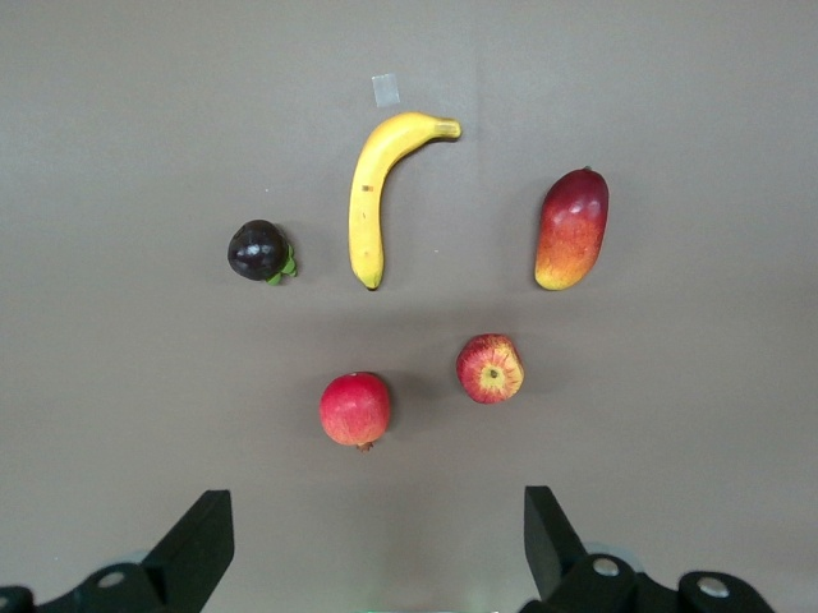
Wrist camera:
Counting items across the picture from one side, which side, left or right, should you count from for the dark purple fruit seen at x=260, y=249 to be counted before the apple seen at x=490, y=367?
left

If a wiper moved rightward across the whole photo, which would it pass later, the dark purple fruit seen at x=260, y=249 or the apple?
the apple

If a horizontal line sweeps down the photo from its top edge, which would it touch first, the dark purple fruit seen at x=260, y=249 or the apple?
the dark purple fruit

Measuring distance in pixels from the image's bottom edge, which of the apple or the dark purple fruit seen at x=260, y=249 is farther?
the dark purple fruit

